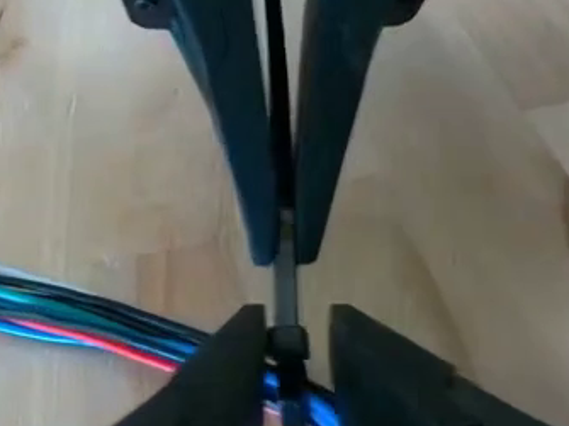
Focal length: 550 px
the point at (208, 44) z distance from camera: 102 millimeters
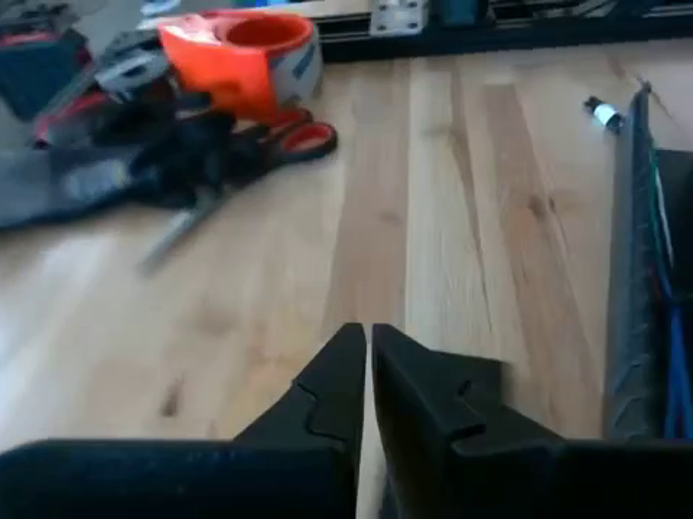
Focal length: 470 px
the point at (215, 281) z distance from camera: 281 millimeters
